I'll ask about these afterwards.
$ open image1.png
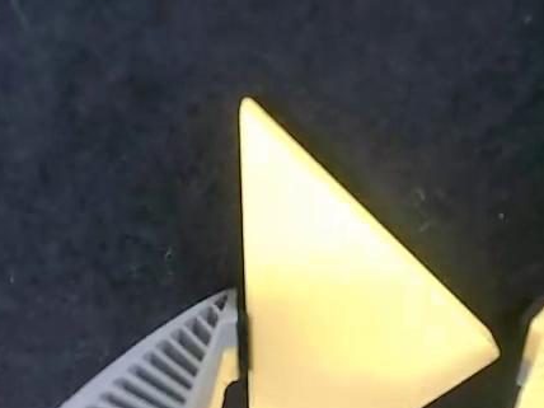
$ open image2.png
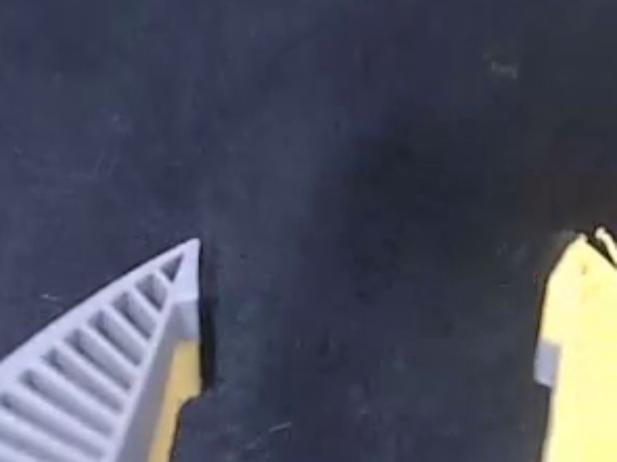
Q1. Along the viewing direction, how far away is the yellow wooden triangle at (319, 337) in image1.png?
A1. 11.9 cm

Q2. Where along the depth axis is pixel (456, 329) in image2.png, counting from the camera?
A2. 17.1 cm

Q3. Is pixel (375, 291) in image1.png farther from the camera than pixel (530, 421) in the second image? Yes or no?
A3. No

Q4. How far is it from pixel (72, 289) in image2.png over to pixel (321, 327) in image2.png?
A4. 4.6 cm

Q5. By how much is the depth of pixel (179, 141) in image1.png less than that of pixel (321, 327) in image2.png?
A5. 6.5 cm

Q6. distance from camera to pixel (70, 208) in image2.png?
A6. 17.0 cm

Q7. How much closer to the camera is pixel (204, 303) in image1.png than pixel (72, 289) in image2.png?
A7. 5.6 cm

